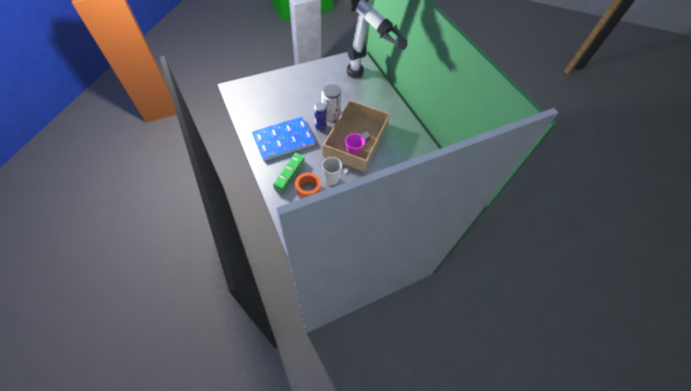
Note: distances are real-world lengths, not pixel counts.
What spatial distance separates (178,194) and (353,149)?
149.3 centimetres

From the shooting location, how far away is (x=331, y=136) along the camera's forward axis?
152.0cm

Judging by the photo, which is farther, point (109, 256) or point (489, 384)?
point (109, 256)

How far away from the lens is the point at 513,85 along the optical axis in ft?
3.704

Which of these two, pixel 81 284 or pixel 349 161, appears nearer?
pixel 349 161

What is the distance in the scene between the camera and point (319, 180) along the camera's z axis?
139.9cm

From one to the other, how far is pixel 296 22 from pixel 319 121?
4.227 ft

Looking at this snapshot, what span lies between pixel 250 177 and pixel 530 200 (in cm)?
201.2

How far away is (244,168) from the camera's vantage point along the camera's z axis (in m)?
2.509

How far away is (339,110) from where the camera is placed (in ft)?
5.248

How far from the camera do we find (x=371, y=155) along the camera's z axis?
4.981ft

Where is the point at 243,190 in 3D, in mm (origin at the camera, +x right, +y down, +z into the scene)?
(-711, -37, 2411)

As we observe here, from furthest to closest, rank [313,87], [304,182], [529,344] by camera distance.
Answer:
[529,344] > [313,87] > [304,182]

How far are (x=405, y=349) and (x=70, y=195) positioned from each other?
7.752ft

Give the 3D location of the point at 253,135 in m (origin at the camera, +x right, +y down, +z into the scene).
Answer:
(-0.407, -0.266, 1.538)

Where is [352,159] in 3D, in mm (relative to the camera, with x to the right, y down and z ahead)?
(29, -152, 1457)

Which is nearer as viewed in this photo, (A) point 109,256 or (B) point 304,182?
(B) point 304,182

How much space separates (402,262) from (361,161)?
51.2 cm

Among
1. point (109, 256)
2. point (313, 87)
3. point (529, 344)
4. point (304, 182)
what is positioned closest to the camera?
point (304, 182)

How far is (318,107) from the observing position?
1.495 meters

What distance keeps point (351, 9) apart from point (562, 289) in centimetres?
202.6

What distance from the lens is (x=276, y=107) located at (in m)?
1.665

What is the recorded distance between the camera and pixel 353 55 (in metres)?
1.691
